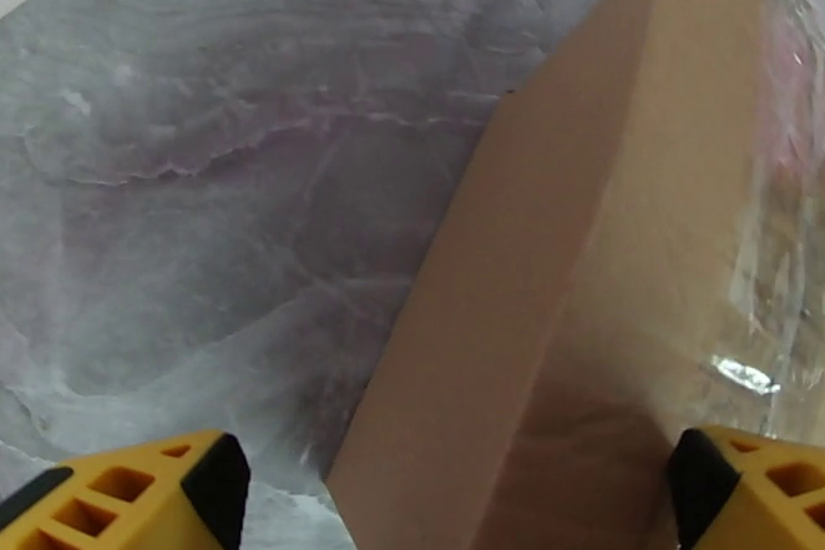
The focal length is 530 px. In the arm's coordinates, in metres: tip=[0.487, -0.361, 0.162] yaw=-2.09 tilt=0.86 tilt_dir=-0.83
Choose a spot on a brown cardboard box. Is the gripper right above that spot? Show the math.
Brown cardboard box: pixel (571, 328)
Going straight down, the gripper lands at: (466, 458)
Offset right in the image ≈ 0.016 m
Offset up in the image ≈ 0.026 m
Image right, in the arm's axes = (cos(yaw), sin(yaw)) = (cos(-2.09), sin(-2.09)) = (-0.496, -0.868)
Image up, in the arm's axes = (-sin(yaw), cos(yaw)) = (0.868, -0.496)
Move = offset right × image right + offset up × image up = 0.016 × (-0.496, -0.868) + 0.026 × (0.868, -0.496) = (0.015, -0.027) m
New position = tip + move = (0.487, -0.361) + (0.015, -0.027) = (0.502, -0.388) m
Length of the move = √(0.015² + (-0.027)²) = 0.031 m
Lined up (within 0.02 m)? 0.031 ≥ 0.02, so no
